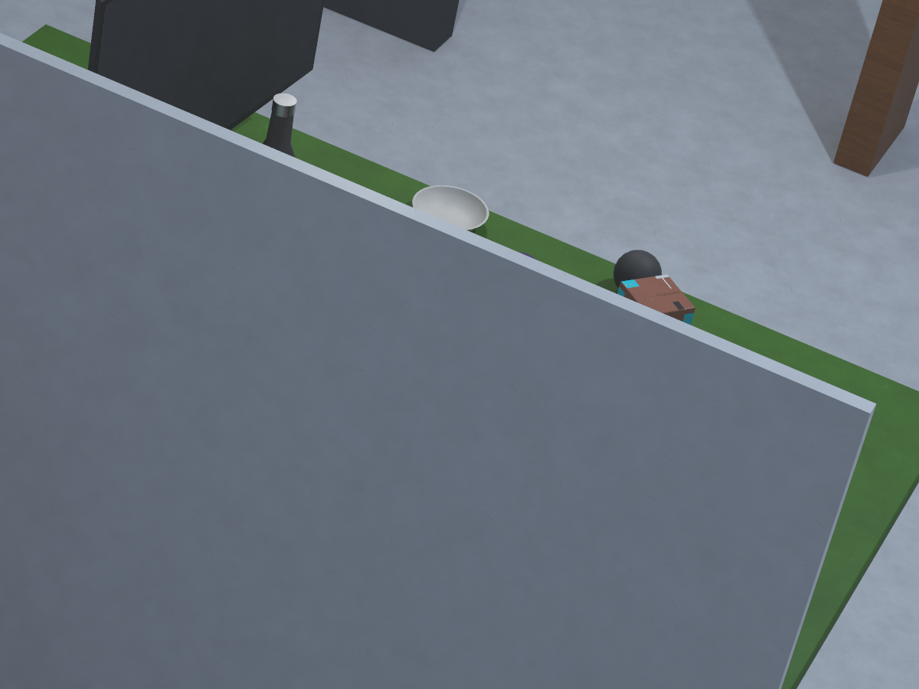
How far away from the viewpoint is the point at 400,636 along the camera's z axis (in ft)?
11.096

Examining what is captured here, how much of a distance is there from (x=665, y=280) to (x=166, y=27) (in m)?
0.707

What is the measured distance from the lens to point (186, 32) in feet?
12.133

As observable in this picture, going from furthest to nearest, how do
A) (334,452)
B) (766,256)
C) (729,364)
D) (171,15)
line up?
(766,256), (171,15), (334,452), (729,364)

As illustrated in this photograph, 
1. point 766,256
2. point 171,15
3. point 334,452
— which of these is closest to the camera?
point 334,452

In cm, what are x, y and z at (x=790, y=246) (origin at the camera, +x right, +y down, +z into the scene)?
(63.1, -18.7, 549.4)

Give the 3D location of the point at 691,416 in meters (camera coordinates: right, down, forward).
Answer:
(0.245, 0.075, 3.039)

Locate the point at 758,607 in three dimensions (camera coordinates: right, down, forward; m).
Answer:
(0.324, 0.285, 3.127)

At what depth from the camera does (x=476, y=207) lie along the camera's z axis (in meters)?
4.059

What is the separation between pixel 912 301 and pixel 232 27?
2002 mm

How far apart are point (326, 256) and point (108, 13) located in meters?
0.532

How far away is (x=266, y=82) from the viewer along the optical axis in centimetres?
398.8

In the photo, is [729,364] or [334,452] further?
[334,452]

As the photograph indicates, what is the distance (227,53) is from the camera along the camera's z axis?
3.835 meters

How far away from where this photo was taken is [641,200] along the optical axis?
5528 millimetres

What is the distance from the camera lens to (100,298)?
10.916ft

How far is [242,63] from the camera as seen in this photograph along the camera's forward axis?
389.1 cm

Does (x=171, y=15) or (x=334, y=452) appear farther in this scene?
(x=171, y=15)

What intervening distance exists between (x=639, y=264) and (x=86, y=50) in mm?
908

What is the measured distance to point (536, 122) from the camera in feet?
18.661

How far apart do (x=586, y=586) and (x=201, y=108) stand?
978 mm

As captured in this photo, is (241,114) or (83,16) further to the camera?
(83,16)

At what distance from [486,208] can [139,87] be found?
610 mm
